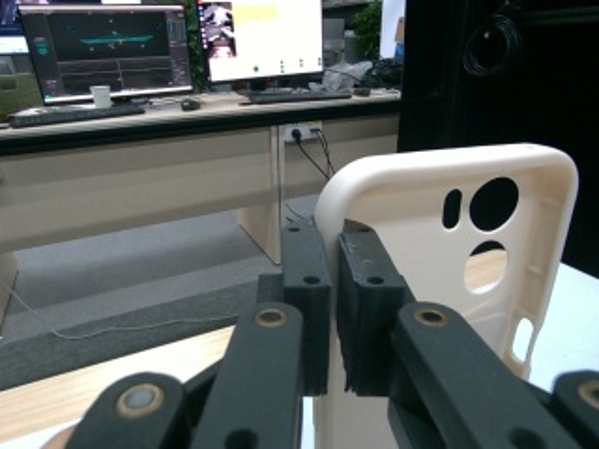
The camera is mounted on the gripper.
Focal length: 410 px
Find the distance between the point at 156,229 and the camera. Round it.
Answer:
2.35 m from the camera.
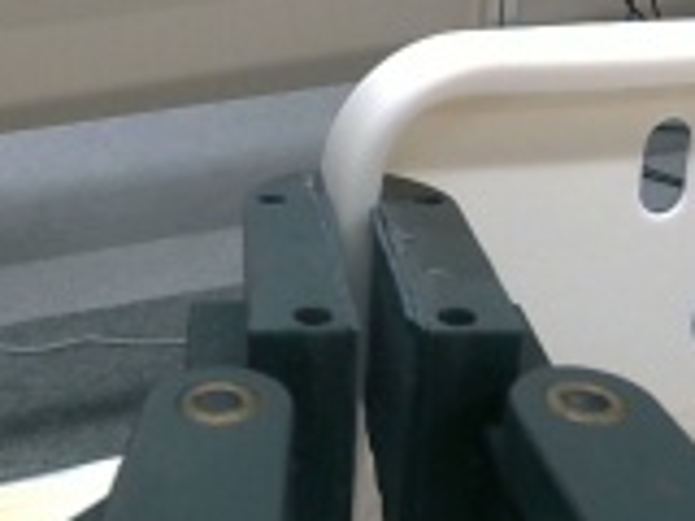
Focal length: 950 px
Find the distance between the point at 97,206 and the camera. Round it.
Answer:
1.95 m from the camera.
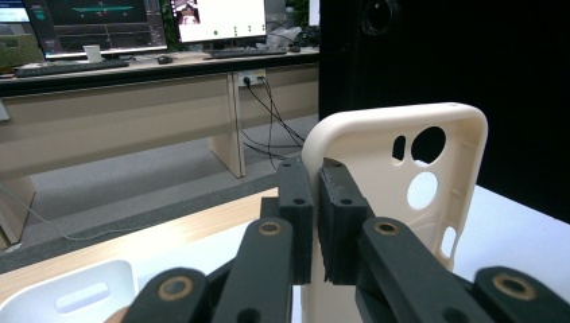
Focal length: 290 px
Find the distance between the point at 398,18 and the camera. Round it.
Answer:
1.14 m from the camera.
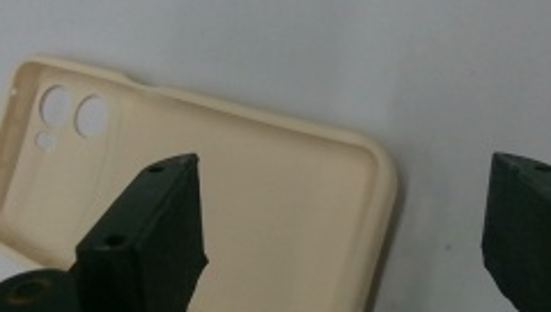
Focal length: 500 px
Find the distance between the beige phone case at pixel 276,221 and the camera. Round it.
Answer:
0.17 m from the camera.
